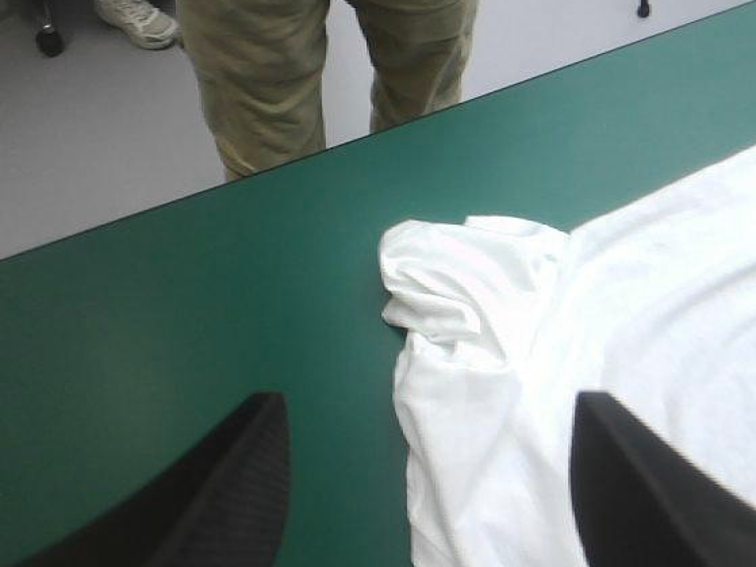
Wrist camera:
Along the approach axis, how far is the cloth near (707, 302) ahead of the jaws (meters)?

About 0.307 meters.

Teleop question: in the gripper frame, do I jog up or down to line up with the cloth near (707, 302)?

Down.

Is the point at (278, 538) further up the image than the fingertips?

No.

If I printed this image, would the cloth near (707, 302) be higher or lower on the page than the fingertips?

Higher.

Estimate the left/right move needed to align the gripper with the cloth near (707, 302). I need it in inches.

7.4 inches right.

